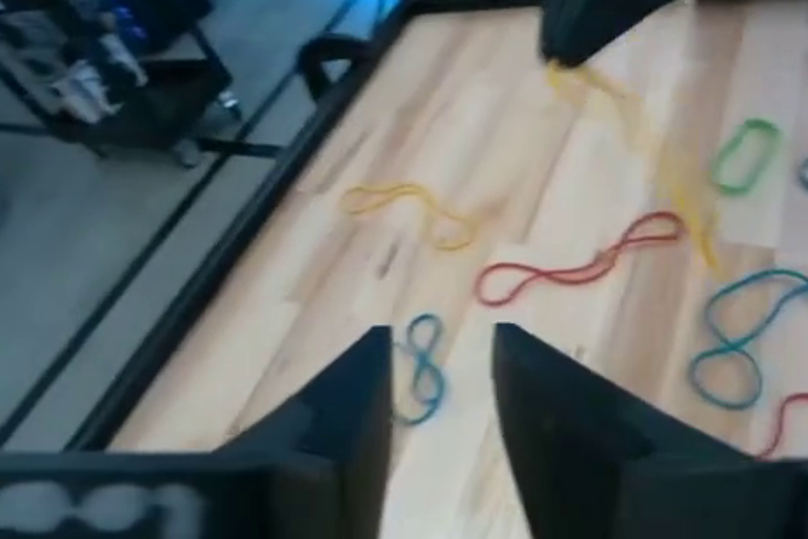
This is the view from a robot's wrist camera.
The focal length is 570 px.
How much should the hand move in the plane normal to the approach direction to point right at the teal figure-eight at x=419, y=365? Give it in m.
0.005 metres to the right, 0.146 metres down.
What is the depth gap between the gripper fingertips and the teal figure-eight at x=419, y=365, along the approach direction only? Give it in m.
Roughly 0.235 metres.
